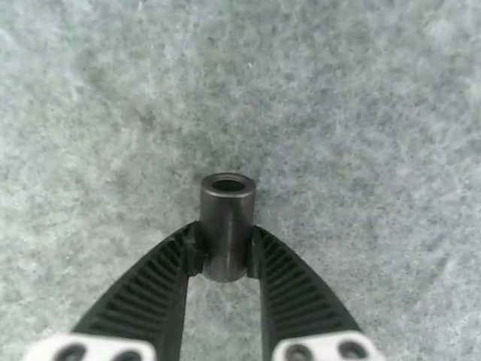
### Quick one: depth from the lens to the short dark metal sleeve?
That's 11.2 centimeters.

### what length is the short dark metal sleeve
It's 4.1 centimeters long.

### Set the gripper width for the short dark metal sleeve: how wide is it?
Approximately 1.8 centimeters.

